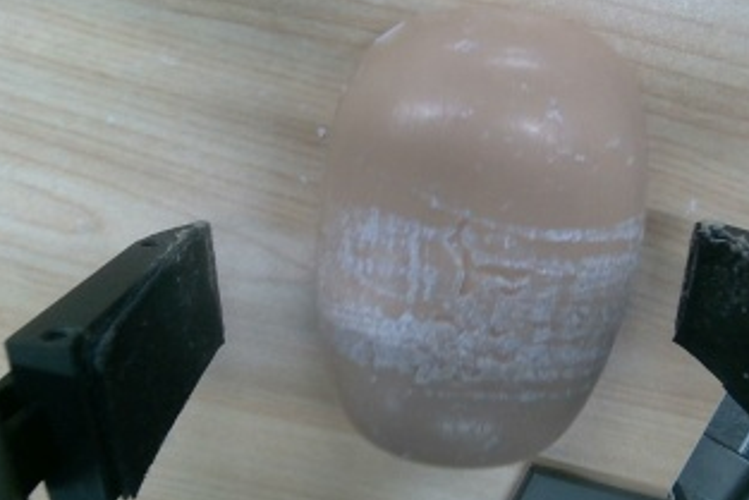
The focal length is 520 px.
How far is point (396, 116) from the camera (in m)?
0.077
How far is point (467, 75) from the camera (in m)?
0.075
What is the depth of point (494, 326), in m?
0.083
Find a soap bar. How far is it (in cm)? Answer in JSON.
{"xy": [482, 242], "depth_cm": 7.9}
